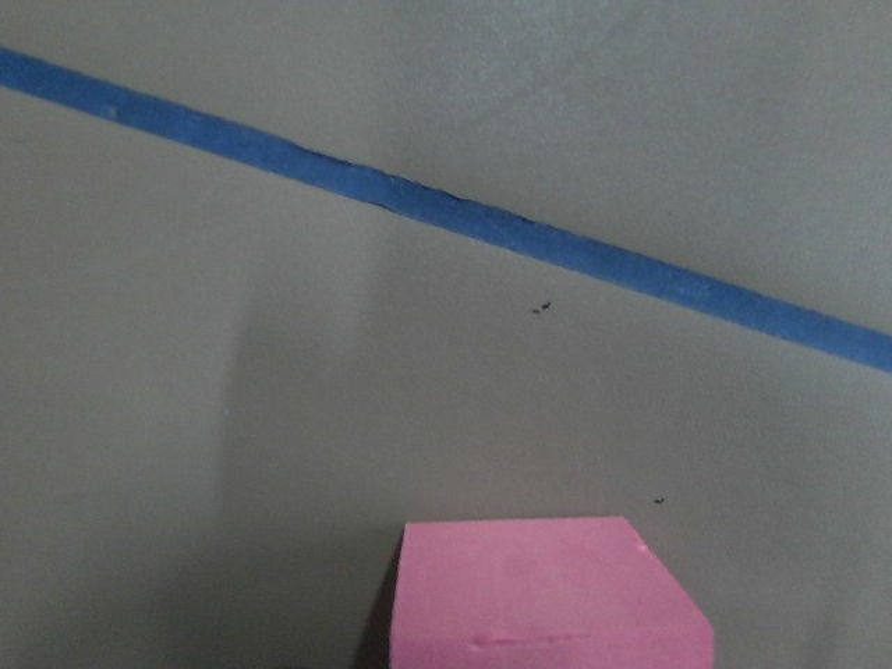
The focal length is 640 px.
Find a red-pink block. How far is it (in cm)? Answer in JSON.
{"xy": [555, 593], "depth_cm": 13.8}
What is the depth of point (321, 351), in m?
0.180
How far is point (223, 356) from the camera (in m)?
0.180
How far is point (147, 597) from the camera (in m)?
0.182
